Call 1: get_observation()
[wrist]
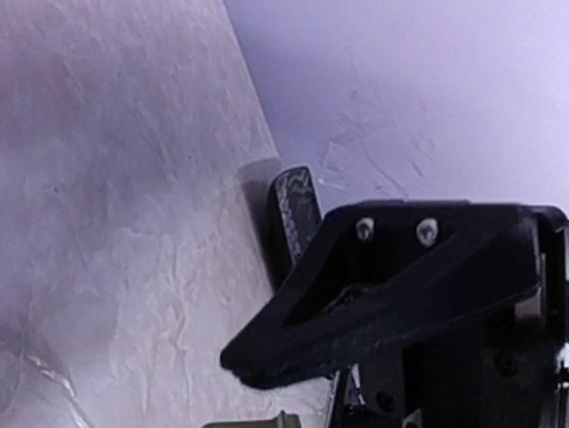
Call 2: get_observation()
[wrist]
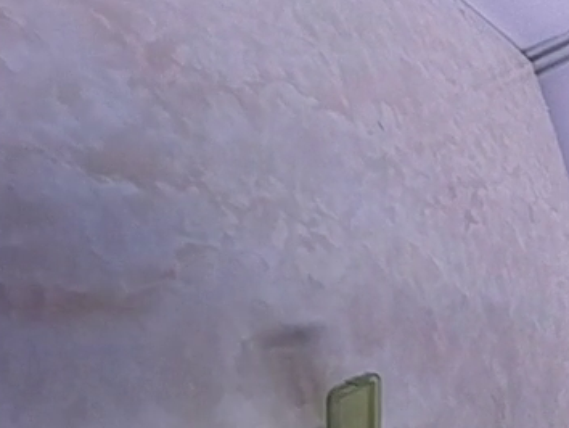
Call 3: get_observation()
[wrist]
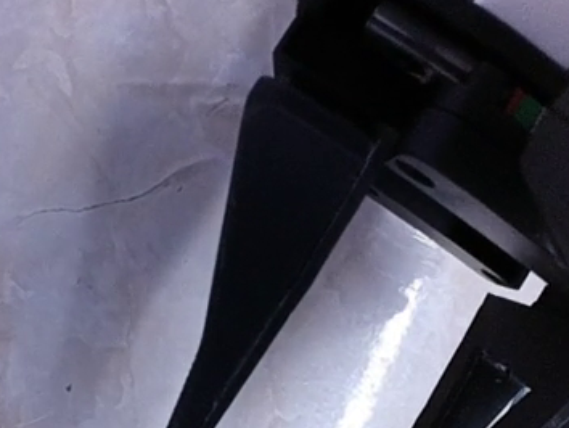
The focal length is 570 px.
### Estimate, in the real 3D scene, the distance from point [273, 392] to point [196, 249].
2 inches

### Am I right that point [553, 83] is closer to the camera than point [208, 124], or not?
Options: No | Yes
Yes

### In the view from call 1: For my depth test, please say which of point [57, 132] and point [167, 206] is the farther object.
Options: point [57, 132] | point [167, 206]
point [167, 206]

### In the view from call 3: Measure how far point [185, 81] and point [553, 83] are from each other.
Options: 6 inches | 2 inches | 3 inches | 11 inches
6 inches

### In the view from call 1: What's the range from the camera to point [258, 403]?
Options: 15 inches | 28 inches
15 inches

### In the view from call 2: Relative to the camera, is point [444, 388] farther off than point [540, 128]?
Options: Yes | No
No

